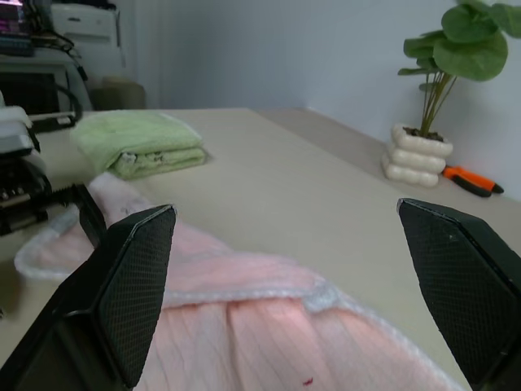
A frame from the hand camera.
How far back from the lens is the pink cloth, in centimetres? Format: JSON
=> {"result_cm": 24.6}
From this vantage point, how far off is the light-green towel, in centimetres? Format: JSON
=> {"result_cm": 41.6}
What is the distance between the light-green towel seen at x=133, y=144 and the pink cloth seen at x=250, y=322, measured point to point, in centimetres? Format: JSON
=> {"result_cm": 28.3}
